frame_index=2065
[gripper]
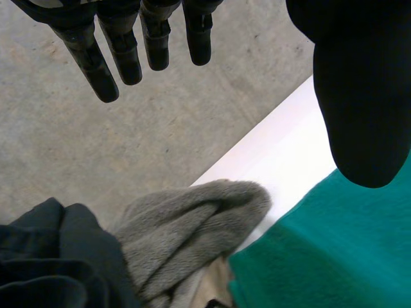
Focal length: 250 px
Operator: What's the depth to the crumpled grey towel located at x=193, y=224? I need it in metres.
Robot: 0.274 m
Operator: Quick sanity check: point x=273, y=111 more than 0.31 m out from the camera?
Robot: Yes
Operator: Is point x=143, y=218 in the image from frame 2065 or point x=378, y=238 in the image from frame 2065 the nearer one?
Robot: Point x=378, y=238 in the image from frame 2065
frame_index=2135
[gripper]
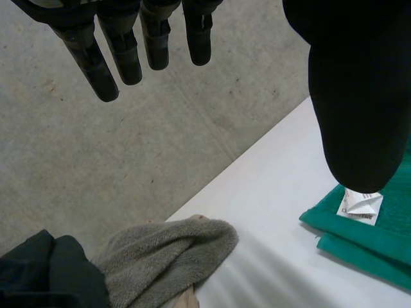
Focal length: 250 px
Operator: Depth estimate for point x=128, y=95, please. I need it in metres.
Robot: 0.601 m
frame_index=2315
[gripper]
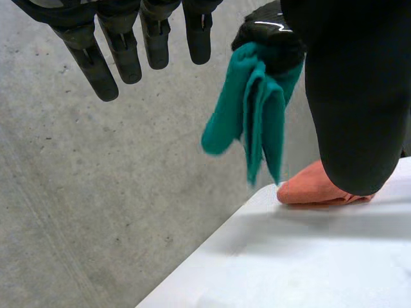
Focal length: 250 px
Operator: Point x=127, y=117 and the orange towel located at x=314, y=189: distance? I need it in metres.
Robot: 0.498 m
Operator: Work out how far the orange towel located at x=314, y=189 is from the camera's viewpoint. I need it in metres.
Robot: 0.564 m
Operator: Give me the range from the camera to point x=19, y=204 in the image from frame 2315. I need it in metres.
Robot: 0.485 m
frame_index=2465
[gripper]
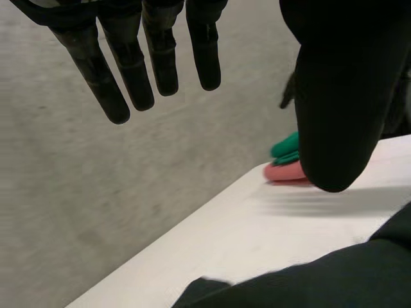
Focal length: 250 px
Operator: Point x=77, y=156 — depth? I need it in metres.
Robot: 0.609 m
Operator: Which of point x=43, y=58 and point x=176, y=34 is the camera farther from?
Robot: Point x=176, y=34
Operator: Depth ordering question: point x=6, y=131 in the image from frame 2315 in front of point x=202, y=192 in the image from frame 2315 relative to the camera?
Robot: Yes
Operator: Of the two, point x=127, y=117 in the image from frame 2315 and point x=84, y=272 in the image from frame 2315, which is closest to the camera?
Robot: Point x=84, y=272 in the image from frame 2315
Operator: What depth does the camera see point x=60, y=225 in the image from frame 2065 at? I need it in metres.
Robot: 0.282 m
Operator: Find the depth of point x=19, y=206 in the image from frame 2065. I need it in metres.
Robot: 0.519 m
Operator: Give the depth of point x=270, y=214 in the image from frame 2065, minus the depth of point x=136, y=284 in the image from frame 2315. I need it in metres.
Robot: -0.292 m
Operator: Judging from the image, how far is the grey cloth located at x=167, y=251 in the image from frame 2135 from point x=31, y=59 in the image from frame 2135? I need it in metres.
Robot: 0.513 m
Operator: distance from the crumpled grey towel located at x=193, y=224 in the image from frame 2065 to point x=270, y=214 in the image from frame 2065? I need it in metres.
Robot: 0.093 m
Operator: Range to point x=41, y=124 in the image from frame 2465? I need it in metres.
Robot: 0.575 m
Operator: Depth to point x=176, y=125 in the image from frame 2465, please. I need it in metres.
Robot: 0.785 m
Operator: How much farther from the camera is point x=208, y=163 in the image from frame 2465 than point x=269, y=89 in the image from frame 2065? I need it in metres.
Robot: 0.200 m
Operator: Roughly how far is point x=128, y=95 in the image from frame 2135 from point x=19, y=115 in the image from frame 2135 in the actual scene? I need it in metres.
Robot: 0.232 m
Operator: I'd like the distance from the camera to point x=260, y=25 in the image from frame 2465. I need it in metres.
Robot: 1.120 m
